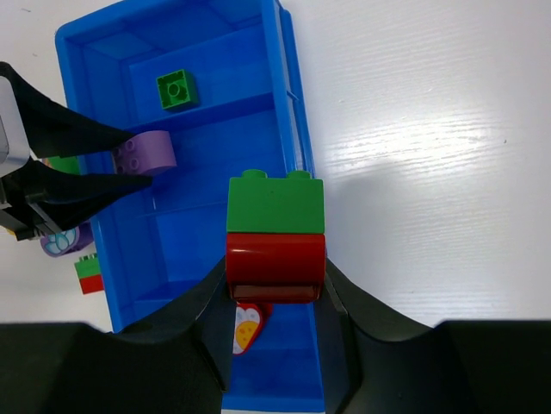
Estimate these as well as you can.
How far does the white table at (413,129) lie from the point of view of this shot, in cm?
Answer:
29.6 cm
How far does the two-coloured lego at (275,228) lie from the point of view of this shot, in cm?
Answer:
10.8 cm
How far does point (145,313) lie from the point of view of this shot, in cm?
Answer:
33.7 cm
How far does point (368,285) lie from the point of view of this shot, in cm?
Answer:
32.3 cm
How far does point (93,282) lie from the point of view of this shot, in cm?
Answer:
37.9 cm
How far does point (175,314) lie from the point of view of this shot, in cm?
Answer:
8.2 cm
